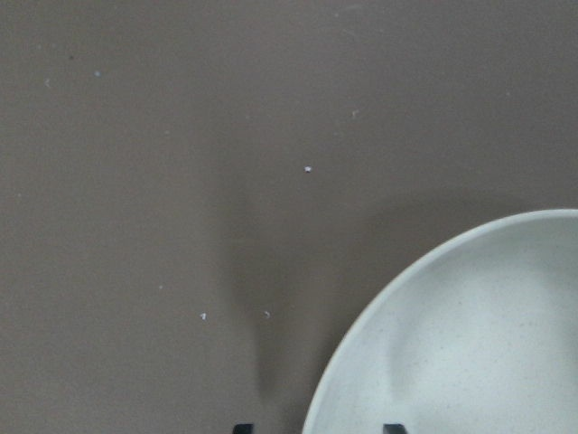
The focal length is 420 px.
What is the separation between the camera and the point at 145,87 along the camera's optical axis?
6.10 inches

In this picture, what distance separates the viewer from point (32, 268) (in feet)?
0.50

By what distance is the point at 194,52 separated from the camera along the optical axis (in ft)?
0.51

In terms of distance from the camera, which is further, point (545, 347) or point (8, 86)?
point (545, 347)

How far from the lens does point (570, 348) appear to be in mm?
173

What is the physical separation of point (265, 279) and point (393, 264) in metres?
0.05

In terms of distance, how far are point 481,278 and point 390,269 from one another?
36 millimetres

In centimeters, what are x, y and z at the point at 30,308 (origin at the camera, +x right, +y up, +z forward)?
(-9.5, -3.3, 15.4)

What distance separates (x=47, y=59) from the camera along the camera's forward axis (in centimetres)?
15.0

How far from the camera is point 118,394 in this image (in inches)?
6.30

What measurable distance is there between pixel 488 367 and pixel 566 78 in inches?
4.95

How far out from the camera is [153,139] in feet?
0.51

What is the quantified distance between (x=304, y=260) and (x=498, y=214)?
0.08m

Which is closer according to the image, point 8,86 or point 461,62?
point 8,86

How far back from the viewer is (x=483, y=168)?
0.17m

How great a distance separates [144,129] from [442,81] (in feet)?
0.39

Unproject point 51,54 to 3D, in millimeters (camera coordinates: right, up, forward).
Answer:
(-86, 59, 150)

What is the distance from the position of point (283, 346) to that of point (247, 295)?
0.03m

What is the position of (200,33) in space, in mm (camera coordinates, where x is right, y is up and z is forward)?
(-33, 69, 156)

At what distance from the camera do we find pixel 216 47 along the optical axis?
0.16 m
